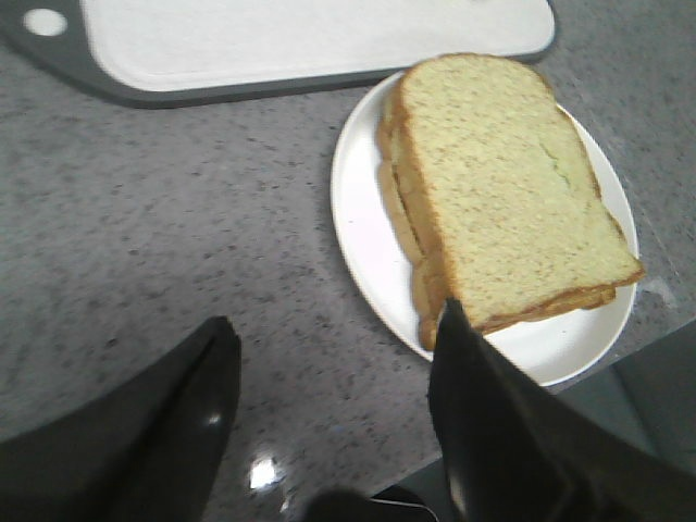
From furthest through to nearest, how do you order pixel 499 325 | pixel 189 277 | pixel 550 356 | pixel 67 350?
pixel 550 356 → pixel 499 325 → pixel 189 277 → pixel 67 350

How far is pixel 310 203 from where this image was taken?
271mm

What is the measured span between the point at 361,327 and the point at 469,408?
0.159 metres

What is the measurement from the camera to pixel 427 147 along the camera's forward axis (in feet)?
0.850

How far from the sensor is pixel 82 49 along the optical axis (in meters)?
0.252

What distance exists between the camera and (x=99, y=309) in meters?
0.221

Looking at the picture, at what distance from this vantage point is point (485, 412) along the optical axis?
9.2 centimetres

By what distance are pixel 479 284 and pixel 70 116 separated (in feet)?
0.664

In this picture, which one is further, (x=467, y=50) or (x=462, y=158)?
(x=467, y=50)

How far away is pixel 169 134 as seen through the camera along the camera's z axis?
258 mm

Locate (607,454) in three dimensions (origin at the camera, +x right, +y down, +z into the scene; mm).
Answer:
(34, 29, 71)

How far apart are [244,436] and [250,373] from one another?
2.5 cm

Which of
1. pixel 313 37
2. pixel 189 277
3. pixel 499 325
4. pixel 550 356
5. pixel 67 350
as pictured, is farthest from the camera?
pixel 313 37

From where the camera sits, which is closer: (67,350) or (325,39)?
(67,350)

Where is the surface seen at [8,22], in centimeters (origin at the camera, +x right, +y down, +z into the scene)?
(-15.4, -9.7, 24.3)

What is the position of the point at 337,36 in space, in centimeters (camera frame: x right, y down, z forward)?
(-0.7, -11.6, 30.9)

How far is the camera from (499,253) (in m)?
0.259

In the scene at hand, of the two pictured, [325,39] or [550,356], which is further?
[325,39]

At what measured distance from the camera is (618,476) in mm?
66

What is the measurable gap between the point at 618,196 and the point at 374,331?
0.173 meters

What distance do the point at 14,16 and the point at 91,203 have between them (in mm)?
96

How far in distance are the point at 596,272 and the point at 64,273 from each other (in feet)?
0.810

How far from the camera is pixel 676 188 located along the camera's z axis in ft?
1.203
